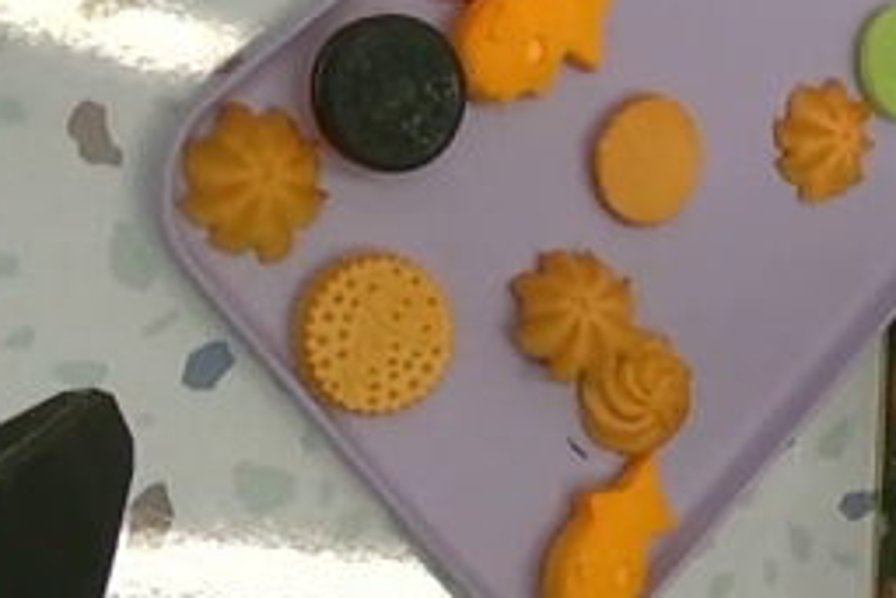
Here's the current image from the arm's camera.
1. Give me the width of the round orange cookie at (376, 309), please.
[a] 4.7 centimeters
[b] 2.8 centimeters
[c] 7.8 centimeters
a
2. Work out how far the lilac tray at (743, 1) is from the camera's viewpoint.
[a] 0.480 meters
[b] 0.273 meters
a
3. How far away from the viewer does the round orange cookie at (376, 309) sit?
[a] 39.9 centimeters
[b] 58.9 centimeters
a
